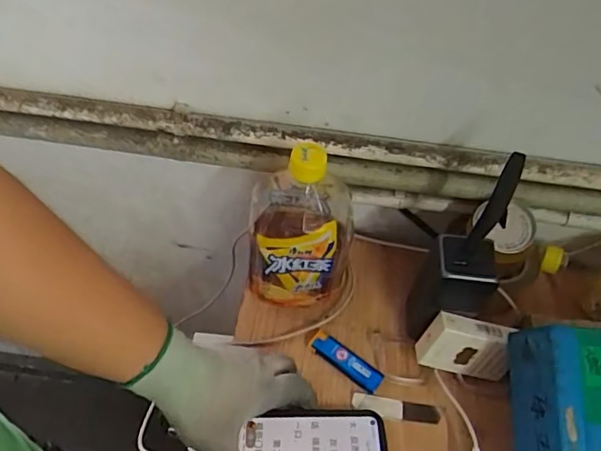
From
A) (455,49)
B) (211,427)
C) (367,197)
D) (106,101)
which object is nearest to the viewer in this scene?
(211,427)

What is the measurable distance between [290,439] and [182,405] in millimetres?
125

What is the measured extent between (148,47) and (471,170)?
326 mm

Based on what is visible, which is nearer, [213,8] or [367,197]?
[213,8]

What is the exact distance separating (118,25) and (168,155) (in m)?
0.133

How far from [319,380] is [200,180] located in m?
0.252

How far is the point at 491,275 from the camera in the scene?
45.7 centimetres

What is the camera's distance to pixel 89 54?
485mm

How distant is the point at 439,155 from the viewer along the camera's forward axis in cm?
51.2

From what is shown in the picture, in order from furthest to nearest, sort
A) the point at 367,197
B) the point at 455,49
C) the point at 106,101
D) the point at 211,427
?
the point at 367,197 → the point at 106,101 → the point at 455,49 → the point at 211,427

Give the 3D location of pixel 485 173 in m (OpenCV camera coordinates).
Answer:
(0.181, -0.051, 0.513)

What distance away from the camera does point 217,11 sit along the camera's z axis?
0.438 metres

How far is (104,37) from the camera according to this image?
0.465 meters

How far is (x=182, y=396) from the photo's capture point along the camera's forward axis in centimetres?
39.9

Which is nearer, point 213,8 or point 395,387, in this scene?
point 213,8

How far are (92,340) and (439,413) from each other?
0.334 metres

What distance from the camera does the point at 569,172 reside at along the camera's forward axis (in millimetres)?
512

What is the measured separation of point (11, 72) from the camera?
0.512 metres

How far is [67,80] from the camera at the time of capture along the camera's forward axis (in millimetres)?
514

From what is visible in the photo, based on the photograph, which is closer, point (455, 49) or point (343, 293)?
point (455, 49)

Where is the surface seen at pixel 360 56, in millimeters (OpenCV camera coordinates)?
(54, -150, 466)

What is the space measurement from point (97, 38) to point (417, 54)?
0.284 metres

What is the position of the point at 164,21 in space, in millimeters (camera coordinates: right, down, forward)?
(-117, -175, 450)
